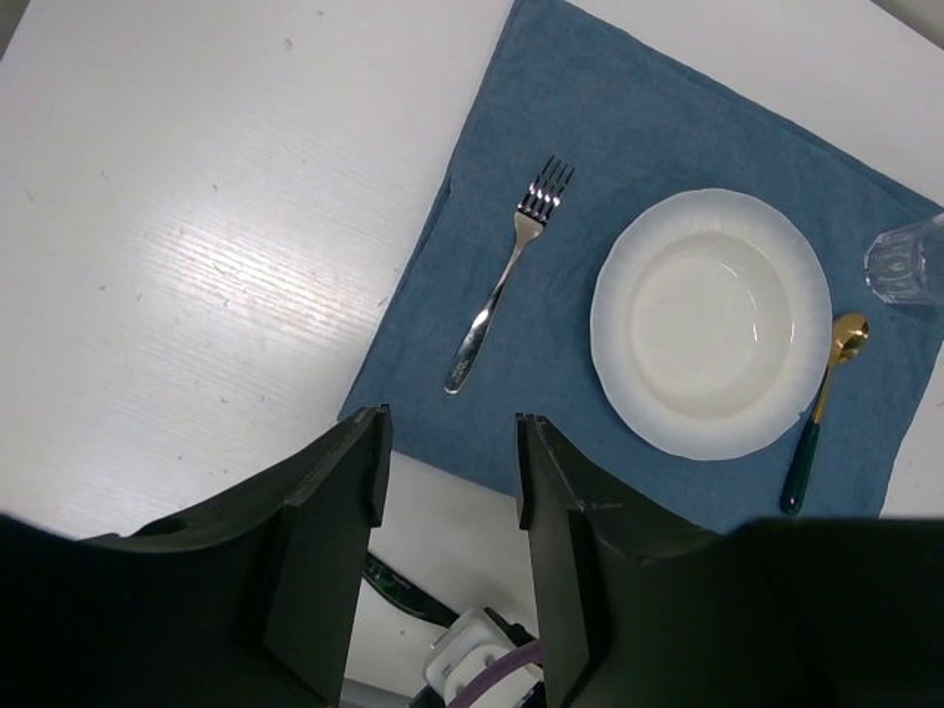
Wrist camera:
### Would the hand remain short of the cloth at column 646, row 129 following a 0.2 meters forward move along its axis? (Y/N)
Y.

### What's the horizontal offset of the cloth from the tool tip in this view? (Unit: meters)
Roughly 0.142 meters to the right for the cloth.

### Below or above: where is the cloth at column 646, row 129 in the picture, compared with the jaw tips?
The cloth at column 646, row 129 appears above the jaw tips in the picture.

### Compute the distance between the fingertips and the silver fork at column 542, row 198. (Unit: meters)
Around 0.332 meters, I'd say.

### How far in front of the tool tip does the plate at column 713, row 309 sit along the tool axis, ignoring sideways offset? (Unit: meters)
I'd say 0.252 meters.

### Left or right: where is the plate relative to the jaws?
Right, I think.

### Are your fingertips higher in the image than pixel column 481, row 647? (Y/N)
Y.

